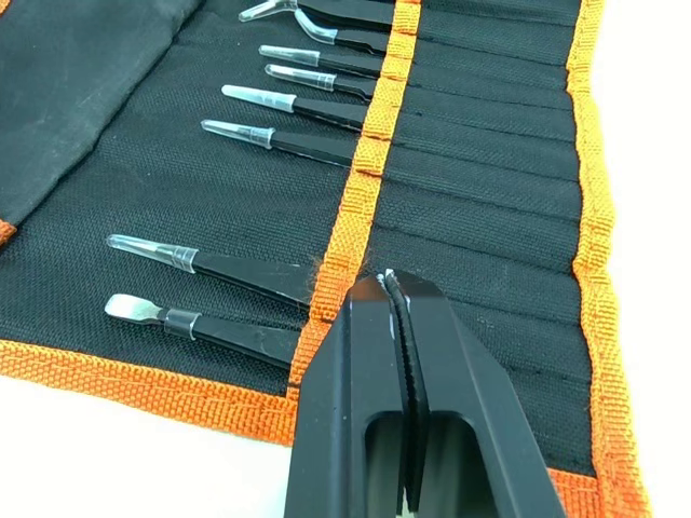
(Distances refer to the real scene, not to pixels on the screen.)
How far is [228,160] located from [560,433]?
0.366 ft

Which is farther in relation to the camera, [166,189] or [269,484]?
[166,189]

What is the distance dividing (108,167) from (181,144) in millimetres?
23

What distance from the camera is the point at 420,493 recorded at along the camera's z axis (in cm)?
6.4

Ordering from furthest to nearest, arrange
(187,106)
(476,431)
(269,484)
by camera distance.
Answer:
(187,106) → (269,484) → (476,431)

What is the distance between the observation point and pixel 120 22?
0.149 m

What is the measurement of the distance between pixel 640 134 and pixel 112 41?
6.95 inches

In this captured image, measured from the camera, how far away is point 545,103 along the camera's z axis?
14.0 cm

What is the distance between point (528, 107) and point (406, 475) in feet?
0.406

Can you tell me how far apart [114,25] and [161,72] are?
25 millimetres

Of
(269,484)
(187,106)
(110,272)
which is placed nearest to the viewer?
(269,484)

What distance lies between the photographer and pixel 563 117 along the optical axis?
137mm

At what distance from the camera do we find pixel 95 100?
134 millimetres

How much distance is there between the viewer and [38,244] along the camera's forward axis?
11.0 centimetres

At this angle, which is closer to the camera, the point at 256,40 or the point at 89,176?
the point at 89,176

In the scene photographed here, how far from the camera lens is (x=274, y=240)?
11.3 cm

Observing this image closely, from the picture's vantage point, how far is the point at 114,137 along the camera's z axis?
13.1cm

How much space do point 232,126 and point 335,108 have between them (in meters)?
0.032

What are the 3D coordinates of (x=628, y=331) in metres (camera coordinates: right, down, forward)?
(0.066, 0.018, 0.098)

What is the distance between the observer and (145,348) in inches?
3.79

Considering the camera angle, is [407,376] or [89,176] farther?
[89,176]

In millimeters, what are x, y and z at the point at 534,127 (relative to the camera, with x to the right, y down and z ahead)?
(60, -41, 134)

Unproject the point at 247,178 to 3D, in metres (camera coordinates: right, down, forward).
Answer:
(-0.029, -0.023, 0.125)
